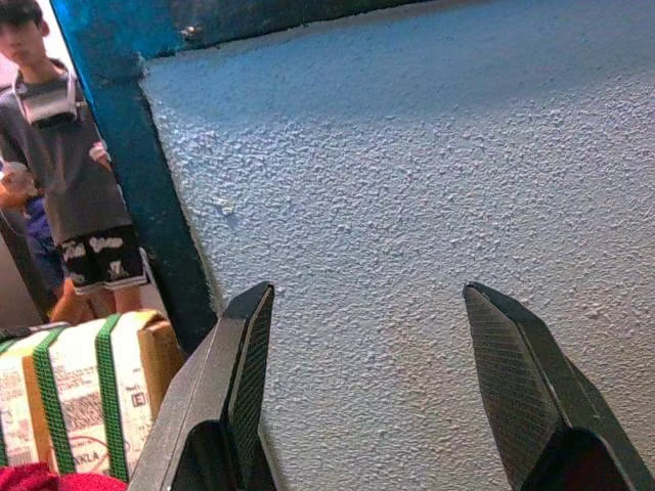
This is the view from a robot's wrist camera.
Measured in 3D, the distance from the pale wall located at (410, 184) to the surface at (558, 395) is 15 cm.
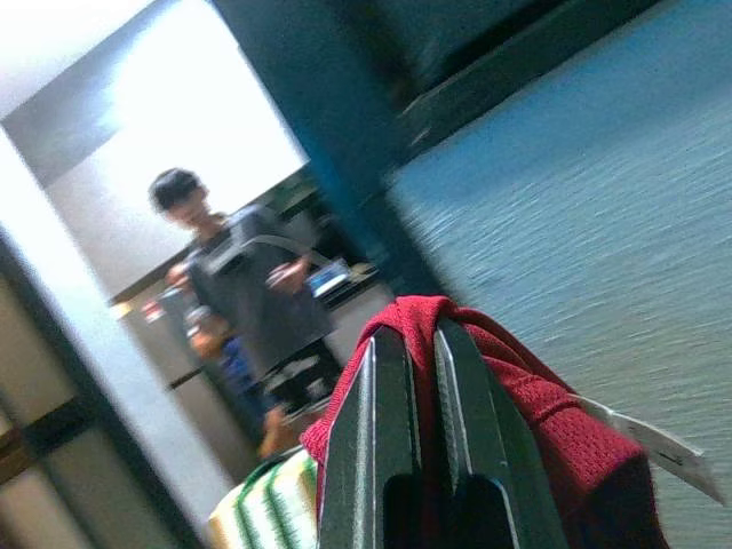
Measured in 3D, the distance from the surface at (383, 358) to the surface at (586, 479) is 4 cm.
